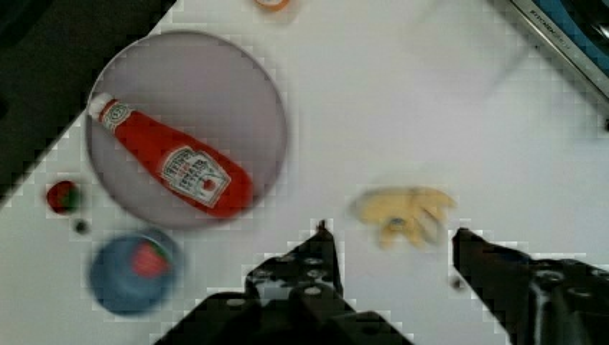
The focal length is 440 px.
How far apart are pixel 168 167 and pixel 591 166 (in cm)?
54.8

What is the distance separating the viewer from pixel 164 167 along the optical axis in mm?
527

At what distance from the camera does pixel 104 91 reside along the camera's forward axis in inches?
22.59

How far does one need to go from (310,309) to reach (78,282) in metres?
0.580

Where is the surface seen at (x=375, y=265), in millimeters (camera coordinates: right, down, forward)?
(85, 129, 586)

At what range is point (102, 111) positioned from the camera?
1.821 ft

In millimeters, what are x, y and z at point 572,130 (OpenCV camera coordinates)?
(350, -50, 596)

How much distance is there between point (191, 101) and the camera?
58.0cm

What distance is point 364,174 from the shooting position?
0.589m

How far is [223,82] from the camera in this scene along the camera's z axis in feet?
1.909

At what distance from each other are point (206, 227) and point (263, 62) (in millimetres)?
232

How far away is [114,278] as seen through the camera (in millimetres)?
570

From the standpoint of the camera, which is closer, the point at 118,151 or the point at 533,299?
the point at 533,299

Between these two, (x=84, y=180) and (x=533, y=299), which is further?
(x=84, y=180)

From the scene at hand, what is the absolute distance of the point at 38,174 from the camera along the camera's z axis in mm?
581

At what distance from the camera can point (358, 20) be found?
594mm

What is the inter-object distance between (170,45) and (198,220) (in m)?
0.232

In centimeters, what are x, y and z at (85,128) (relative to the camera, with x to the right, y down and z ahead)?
(-29.3, -5.1, 57.8)

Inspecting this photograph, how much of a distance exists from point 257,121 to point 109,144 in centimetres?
19.5

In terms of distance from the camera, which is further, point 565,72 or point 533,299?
point 565,72

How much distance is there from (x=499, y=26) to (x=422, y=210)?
0.268 metres
